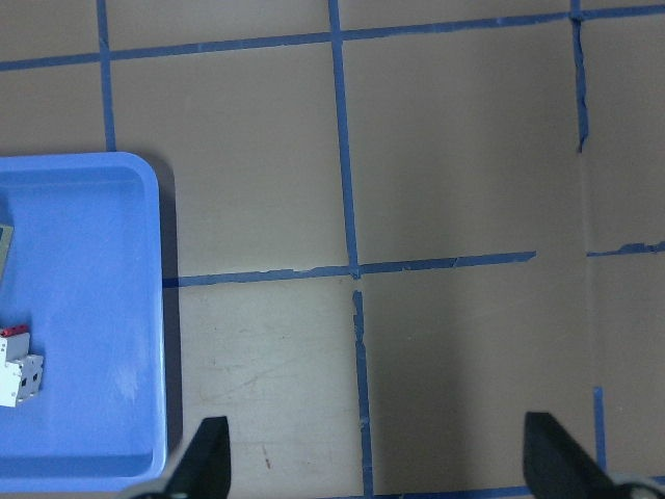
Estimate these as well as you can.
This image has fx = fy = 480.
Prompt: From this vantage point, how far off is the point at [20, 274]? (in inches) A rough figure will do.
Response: 20 inches.

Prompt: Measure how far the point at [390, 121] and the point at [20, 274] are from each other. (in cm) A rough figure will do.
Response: 41 centimeters.

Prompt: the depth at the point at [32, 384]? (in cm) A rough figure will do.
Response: 49 centimeters.

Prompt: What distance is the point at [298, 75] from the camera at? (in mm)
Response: 492 millimeters.

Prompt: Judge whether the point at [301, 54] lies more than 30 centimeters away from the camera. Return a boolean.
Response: True

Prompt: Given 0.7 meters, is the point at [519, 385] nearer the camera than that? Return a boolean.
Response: True

